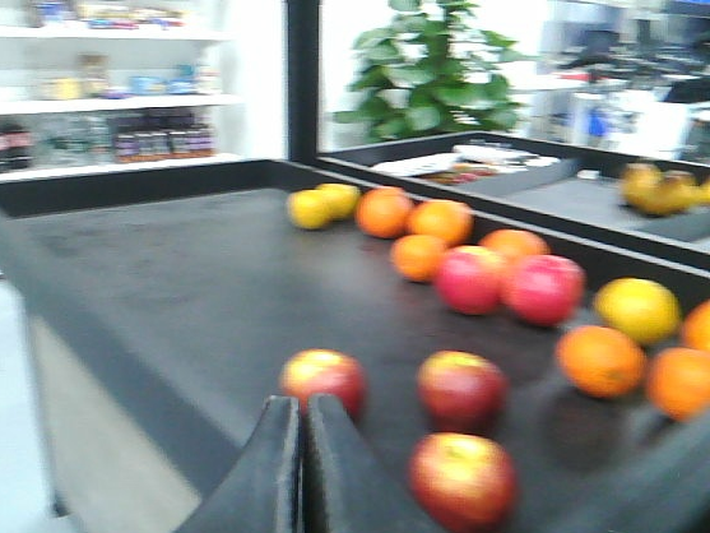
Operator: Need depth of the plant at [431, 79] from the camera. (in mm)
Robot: about 2714 mm
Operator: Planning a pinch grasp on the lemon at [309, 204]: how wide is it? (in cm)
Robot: about 8.4 cm
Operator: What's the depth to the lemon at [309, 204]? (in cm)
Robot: about 120.2 cm
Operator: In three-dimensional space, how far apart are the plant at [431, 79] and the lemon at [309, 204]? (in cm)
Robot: about 176.7 cm
